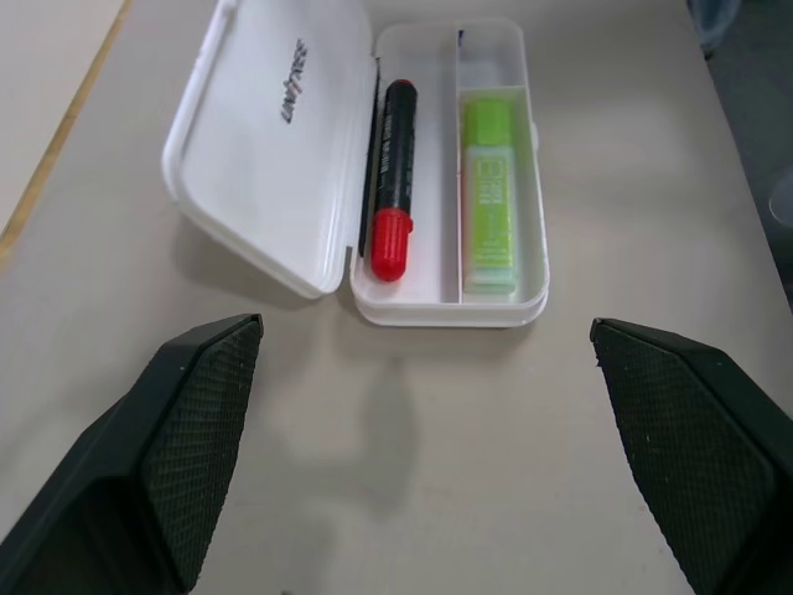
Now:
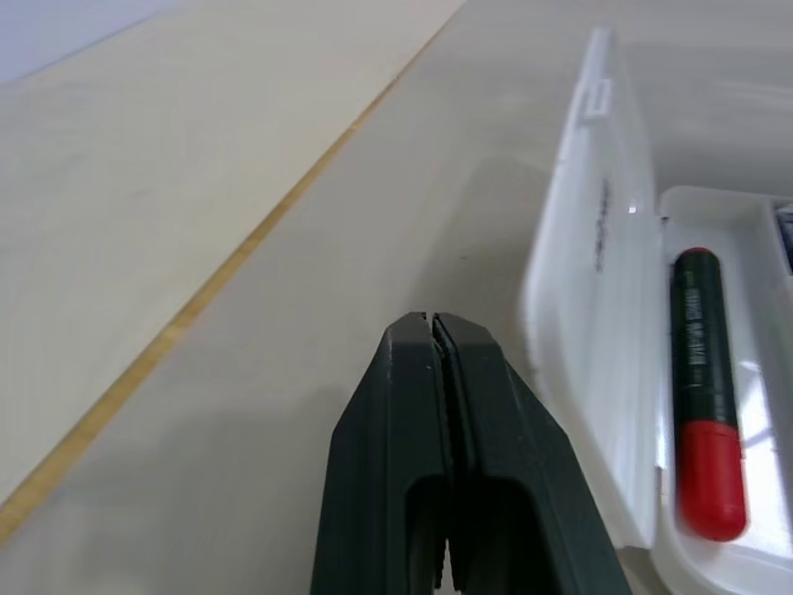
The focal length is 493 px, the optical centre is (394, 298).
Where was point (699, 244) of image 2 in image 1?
[401, 76]
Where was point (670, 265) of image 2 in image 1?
[382, 98]
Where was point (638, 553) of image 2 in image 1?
[344, 303]
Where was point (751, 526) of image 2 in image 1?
[413, 267]
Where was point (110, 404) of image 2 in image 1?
out of view
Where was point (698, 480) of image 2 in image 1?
[378, 248]
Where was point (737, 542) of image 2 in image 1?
[403, 279]
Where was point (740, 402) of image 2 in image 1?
[416, 190]
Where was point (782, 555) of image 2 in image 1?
[426, 279]
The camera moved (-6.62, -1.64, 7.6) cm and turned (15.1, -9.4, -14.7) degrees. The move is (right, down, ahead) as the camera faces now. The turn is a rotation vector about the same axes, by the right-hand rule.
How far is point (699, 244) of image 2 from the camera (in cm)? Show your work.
Match in image 1: (401, 76)
Lens distortion: small
Without the rotation = (401, 76) rotated by (-15.1, 9.4, 14.7) degrees = (516, 233)
Parallax in x = 516 - 699 = -183 px
Pixels from centre = 516 - 394 = 122 px
Depth = (focal length * move right - pixels from centre * move ahead) / parallax = (493 * (-6.62) - 122 * 7.6) / (-183) = (-3263.66 - 927.2) / (-183) = -4190.86 / (-183) = 22.9 cm
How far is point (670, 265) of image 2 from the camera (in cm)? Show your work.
Match in image 1: (382, 98)
Lens distortion: small
Without the rotation = (382, 98) rotated by (-15.1, 9.4, 14.7) degrees = (494, 248)
Parallax in x = 494 - 670 = -176 px
Pixels from centre = 494 - 394 = 100 px
Depth = (focal length * move right - pixels from centre * move ahead) / parallax = (493 * (-6.62) - 100 * 7.6) / (-176) = (-3263.66 - 760) / (-176) = -4023.66 / (-176) = 22.9 cm
